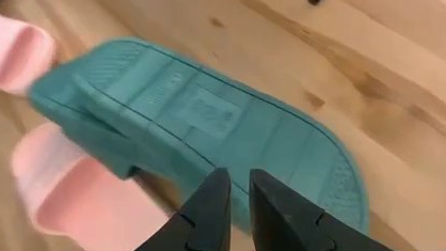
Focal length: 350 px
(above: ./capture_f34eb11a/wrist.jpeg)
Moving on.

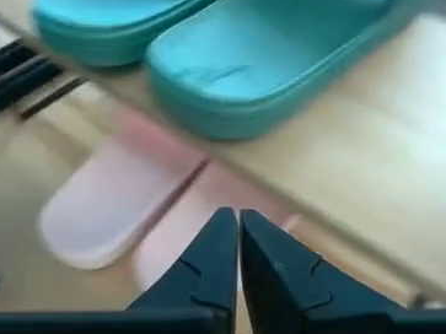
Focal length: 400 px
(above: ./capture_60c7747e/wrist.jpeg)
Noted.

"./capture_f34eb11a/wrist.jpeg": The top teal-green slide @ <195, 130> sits 25.3 cm from the camera.
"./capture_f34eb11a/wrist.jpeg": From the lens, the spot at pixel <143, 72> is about 28.0 cm away.
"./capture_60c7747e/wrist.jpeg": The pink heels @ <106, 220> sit 32.1 cm from the camera.
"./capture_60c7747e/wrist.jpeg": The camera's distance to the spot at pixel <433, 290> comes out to 17.0 cm.
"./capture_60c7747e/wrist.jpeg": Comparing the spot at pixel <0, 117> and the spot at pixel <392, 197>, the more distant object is the spot at pixel <0, 117>.
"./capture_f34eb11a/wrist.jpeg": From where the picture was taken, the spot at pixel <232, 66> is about 36.1 cm away.
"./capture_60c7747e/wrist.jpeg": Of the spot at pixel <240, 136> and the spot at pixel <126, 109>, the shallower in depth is the spot at pixel <240, 136>.
